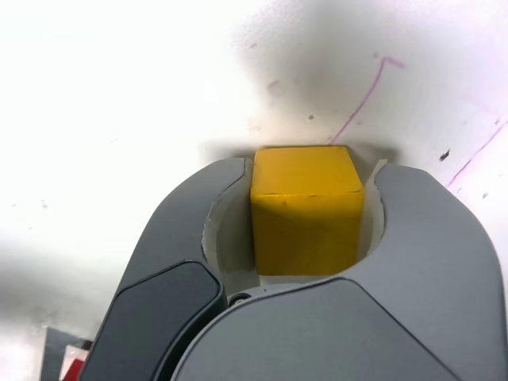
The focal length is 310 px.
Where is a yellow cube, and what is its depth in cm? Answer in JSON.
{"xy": [306, 211], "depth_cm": 10.6}
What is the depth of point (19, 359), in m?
0.285
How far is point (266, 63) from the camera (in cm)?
13.1
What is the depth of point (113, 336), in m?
0.061
